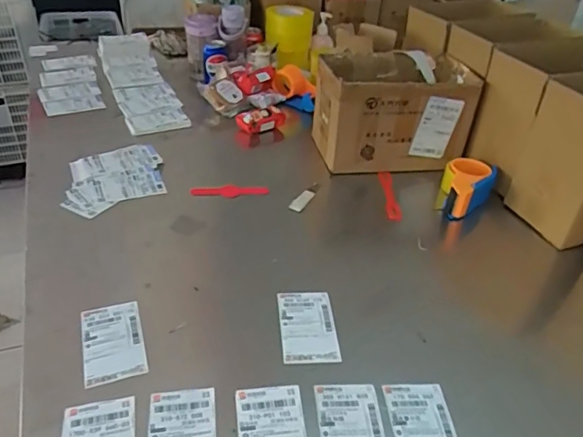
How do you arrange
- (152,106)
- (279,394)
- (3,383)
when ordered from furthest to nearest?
(3,383) > (152,106) > (279,394)

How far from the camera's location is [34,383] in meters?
0.604

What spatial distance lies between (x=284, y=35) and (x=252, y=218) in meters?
0.615

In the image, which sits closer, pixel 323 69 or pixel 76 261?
pixel 76 261

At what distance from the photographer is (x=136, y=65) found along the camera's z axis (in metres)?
1.310

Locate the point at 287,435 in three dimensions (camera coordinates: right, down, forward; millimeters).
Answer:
(-4, 244, 574)

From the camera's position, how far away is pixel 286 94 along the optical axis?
1254 mm

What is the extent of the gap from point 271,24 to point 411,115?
0.512 metres

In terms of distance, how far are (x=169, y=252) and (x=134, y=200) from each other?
174 mm

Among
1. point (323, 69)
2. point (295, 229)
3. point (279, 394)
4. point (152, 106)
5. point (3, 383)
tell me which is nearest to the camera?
point (279, 394)

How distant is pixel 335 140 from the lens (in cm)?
98.1

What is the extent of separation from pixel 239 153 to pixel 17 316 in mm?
1047

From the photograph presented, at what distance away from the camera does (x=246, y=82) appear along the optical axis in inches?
47.70

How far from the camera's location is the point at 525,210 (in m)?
0.923

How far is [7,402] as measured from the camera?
136.0 centimetres

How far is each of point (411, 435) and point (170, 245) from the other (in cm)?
45.8

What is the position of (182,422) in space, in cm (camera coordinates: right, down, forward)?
(-12.6, 23.5, 58.7)

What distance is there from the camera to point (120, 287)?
74.6cm

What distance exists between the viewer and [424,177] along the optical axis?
1055mm

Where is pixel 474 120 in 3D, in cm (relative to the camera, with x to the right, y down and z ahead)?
(35.5, -19.0, 98.9)

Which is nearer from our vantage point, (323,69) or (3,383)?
(323,69)

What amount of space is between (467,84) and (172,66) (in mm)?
822

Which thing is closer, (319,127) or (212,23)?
(319,127)
